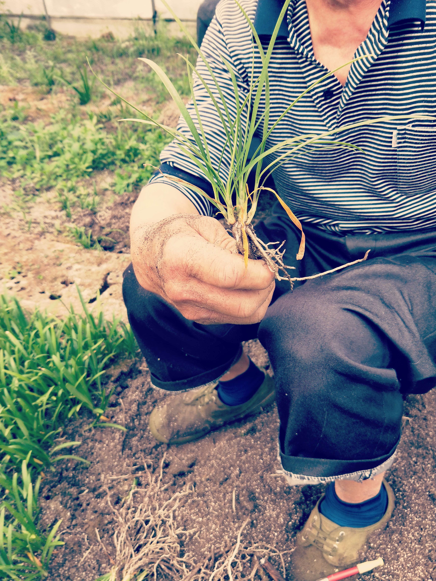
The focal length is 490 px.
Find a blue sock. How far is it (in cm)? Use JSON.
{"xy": [353, 510], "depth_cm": 74.7}
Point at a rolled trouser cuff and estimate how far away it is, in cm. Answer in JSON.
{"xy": [332, 468], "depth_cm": 63.6}
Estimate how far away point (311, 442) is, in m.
0.632
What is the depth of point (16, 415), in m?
0.844
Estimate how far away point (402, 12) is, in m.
0.597
